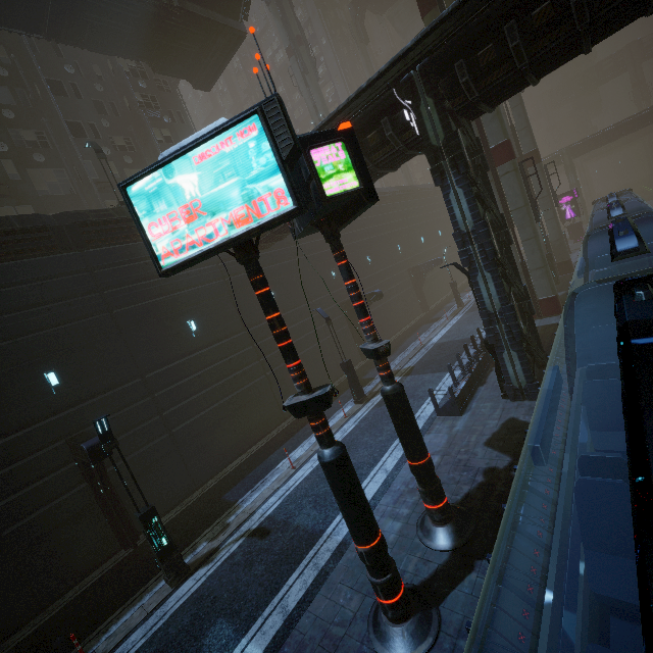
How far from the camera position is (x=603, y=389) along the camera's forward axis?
14.1ft

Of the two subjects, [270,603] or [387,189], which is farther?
[387,189]

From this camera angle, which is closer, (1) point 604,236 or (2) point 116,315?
(1) point 604,236

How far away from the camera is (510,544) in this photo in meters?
6.36

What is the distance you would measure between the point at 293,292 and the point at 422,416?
1231 cm

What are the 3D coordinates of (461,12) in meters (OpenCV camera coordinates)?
(3.66, -8.50, 8.84)

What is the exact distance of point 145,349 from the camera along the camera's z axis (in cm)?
1517

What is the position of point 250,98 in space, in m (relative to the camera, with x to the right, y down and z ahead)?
(-14.81, -44.44, 63.62)

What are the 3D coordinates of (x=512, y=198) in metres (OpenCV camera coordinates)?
(10.42, -7.16, 18.27)

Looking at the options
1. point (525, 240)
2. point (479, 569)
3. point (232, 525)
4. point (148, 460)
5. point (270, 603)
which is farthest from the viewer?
point (525, 240)

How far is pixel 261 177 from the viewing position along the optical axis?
4.64m

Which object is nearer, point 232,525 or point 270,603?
point 270,603

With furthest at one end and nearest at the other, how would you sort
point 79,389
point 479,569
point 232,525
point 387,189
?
point 387,189 → point 79,389 → point 232,525 → point 479,569

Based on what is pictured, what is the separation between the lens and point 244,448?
1767 centimetres

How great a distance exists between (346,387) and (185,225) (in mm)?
17556

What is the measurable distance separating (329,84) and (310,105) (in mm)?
24000

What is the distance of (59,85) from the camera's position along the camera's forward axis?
77.3 feet

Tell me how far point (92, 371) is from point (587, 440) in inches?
648

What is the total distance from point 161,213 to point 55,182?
26.6 m

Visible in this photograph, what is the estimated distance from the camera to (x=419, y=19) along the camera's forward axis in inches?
2025

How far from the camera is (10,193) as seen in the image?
20062 millimetres

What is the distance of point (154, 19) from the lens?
20766 millimetres

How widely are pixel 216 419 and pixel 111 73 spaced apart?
30.5 metres
